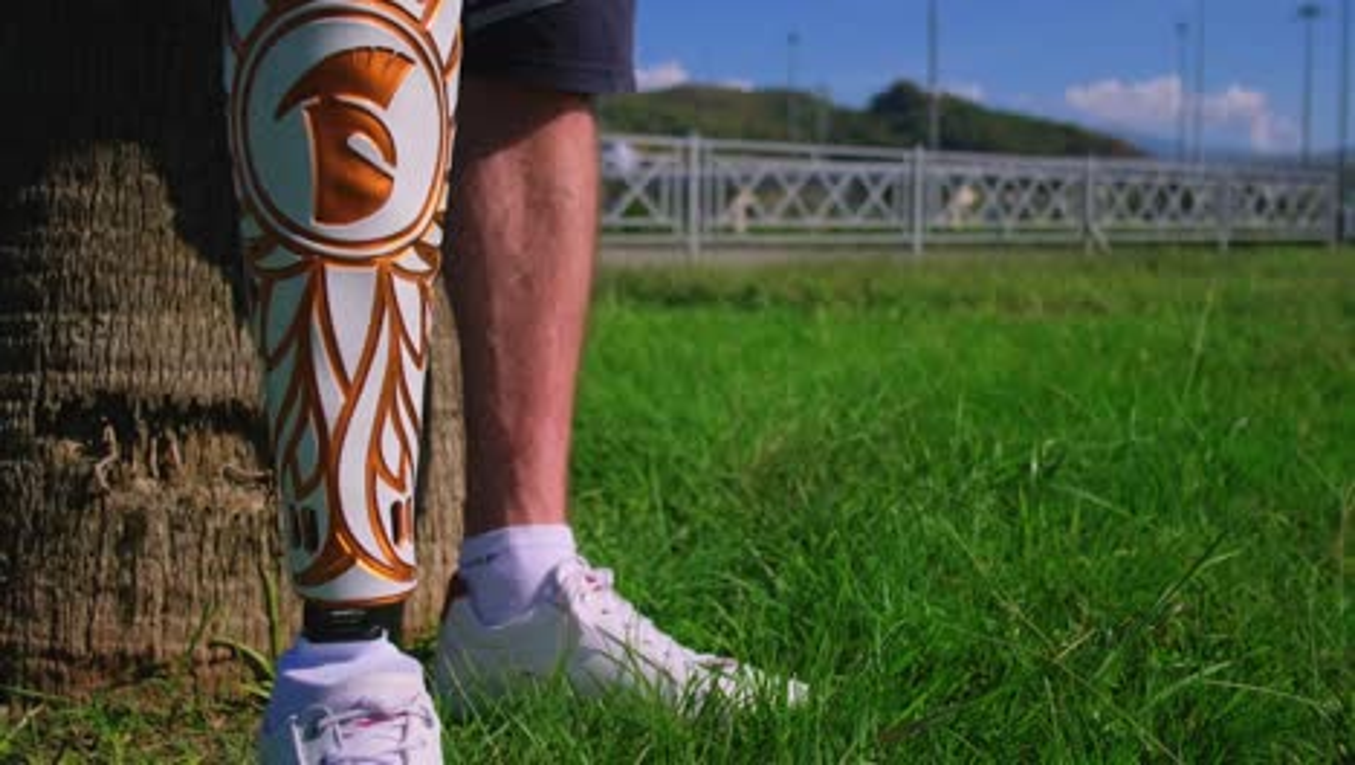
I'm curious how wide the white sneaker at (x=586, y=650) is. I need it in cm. 8.9 centimeters wide.
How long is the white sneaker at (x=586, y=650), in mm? I'd say 261 millimeters.
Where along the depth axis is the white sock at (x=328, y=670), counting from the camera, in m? Somewhere near 1.579 meters.
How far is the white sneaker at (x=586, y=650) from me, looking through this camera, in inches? The depth is 65.3 inches.
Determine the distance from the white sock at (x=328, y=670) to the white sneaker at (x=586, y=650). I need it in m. The distance is about 0.188 meters.
